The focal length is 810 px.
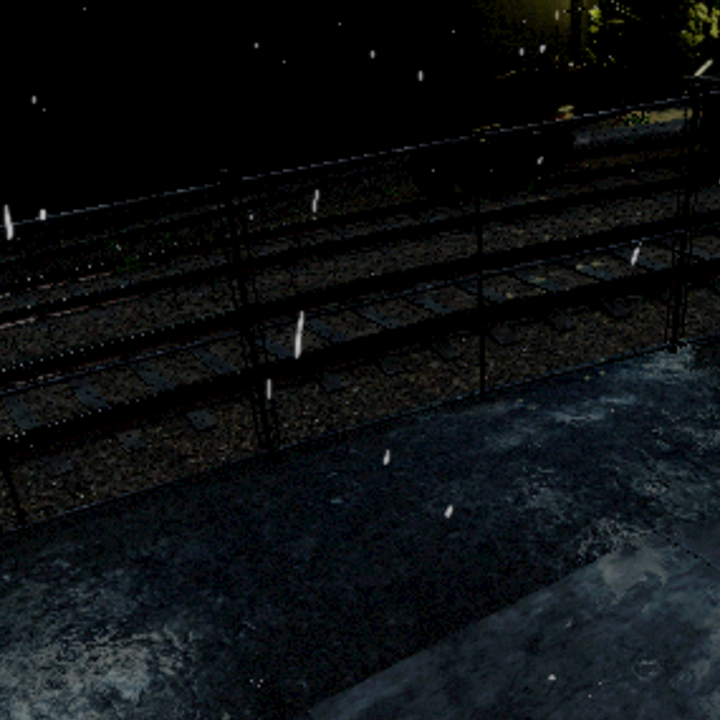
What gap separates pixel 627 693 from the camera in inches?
135

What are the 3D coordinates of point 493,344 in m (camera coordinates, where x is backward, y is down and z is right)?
(-8.29, -0.05, 1.30)

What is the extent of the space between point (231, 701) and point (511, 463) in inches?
115

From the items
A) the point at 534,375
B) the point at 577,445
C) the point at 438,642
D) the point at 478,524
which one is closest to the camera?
the point at 438,642

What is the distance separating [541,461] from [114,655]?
3380 millimetres

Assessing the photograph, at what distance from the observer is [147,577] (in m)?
5.01

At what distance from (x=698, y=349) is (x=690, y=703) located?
5.03 meters

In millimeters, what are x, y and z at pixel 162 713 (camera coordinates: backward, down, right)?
(-3836, 1832, -1018)

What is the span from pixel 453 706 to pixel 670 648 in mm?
1081

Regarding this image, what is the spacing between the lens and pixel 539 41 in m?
30.9

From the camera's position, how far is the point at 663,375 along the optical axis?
290 inches

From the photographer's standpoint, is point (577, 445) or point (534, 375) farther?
point (534, 375)

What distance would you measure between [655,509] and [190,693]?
3.29 m

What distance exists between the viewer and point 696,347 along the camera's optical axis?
7924mm

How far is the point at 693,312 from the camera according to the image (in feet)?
28.5

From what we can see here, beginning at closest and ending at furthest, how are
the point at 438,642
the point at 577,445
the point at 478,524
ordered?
the point at 438,642, the point at 478,524, the point at 577,445

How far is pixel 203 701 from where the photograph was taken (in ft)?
12.9

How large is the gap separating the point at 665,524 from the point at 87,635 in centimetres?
371

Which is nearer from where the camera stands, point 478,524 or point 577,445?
point 478,524

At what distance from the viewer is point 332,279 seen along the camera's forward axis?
12.0 metres

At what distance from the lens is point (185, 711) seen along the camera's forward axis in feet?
12.7

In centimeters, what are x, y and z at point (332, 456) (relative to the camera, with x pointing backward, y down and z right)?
(-649, 82, -24)
